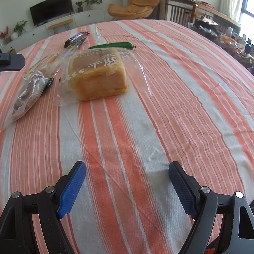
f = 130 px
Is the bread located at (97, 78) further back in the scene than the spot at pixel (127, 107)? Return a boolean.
False

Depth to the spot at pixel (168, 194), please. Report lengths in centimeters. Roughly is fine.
10 centimeters.

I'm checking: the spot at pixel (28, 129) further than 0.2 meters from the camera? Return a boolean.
False

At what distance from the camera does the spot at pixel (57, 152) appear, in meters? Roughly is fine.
0.13 meters.

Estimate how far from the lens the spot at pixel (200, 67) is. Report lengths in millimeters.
219 millimeters.

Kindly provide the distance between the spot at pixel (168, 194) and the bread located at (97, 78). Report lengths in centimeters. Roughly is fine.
14 centimeters.

